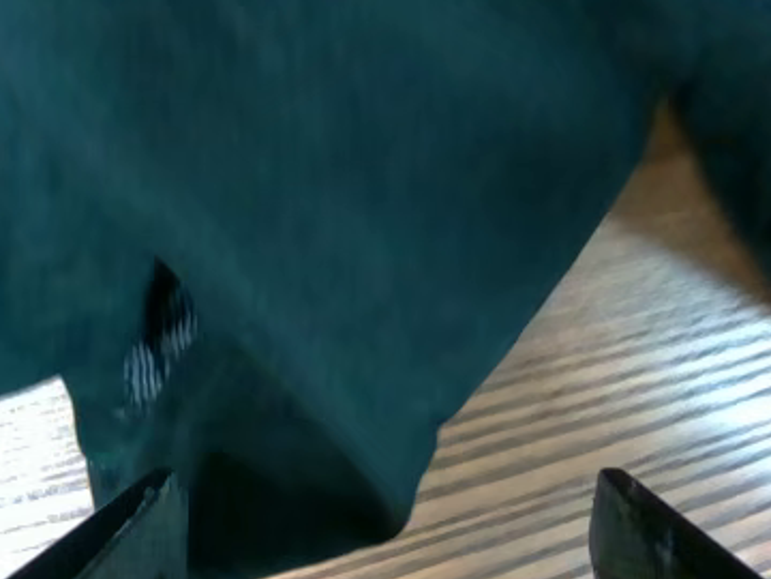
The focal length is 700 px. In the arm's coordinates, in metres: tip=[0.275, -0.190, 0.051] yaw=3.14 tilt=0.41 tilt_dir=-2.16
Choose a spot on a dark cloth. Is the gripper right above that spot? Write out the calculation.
Dark cloth: pixel (288, 84)
Where the gripper would land: (328, 381)
Error right in the picture ≈ -0.008 m
Error up in the picture ≈ 0.063 m
Picture right, in the arm's axes = (cos(yaw), sin(yaw)) = (cos(3.14), sin(3.14)) = (-1.000, 0.002)
Picture up, in the arm's axes = (-sin(yaw), cos(yaw)) = (-0.002, -1.000)
Move = error right × picture right + error up × picture up = -0.008 × (-1.000, 0.002) + 0.063 × (-0.002, -1.000) = (0.008, -0.063) m
New position = tip + move = (0.275, -0.190) + (0.008, -0.063) = (0.283, -0.253) m
Length of the move = √(0.008² + (-0.063)²) = 0.064 m
Lined up (within 0.02 m)? 0.064 ≥ 0.02, so no
